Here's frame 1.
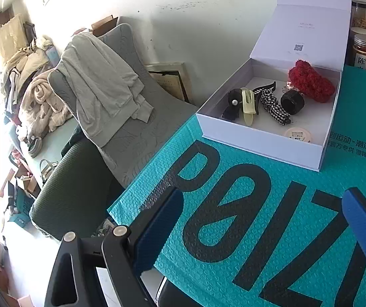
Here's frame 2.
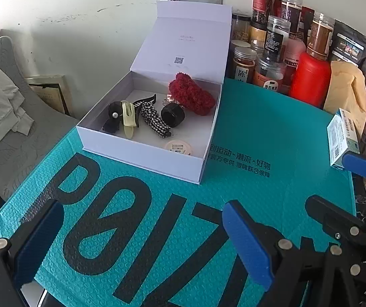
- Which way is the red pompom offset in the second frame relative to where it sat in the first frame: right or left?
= left
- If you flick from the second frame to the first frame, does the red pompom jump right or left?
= right
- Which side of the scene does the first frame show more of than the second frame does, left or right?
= left
